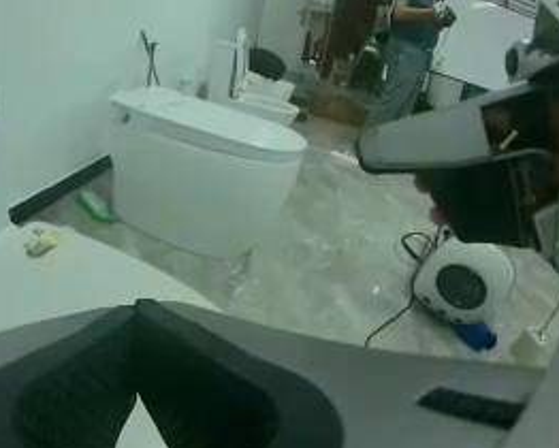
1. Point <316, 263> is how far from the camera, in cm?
137.9 cm
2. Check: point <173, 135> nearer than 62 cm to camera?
no
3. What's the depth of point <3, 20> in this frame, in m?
0.519 m
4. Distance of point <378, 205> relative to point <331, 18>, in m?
3.651 m
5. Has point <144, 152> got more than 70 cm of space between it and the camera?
yes
